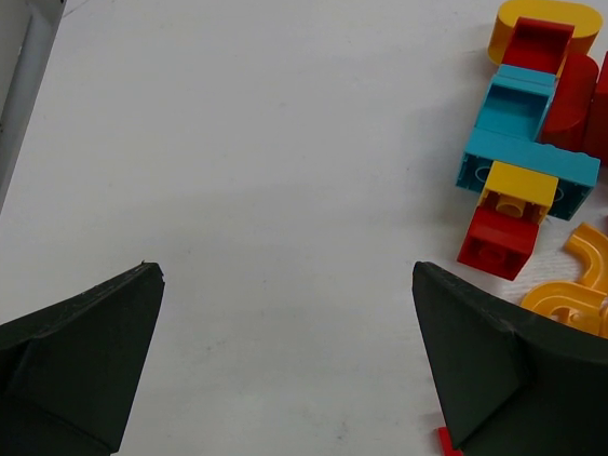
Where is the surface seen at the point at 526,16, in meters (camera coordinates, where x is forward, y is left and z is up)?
(0.278, -0.147, 0.140)

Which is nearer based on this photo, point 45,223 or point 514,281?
point 514,281

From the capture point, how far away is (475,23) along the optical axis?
0.336 metres

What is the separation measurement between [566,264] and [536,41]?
0.439 ft

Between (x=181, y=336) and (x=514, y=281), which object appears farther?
(x=181, y=336)

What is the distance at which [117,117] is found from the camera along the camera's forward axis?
371 millimetres

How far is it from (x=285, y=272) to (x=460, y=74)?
0.654 feet

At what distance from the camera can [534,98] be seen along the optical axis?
22.3cm

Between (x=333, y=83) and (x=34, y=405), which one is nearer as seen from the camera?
(x=34, y=405)

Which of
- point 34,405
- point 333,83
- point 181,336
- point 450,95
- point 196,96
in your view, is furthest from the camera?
point 196,96

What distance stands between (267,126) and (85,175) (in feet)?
0.522

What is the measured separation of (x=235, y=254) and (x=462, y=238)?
150mm

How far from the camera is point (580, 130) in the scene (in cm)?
24.4

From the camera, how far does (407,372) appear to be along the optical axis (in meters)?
0.242

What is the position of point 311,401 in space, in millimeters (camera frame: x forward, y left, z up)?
(246, -4, -101)

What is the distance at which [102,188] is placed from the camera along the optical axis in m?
0.342

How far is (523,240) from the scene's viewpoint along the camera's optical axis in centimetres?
21.0

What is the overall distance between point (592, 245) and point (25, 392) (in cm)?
27.7

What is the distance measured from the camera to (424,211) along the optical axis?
28.0cm

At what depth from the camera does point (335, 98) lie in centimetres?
33.2

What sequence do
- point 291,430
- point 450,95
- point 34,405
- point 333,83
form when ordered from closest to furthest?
point 34,405, point 291,430, point 450,95, point 333,83

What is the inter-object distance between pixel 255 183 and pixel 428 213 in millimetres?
125

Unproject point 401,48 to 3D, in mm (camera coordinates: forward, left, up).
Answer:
(340, -78, 145)
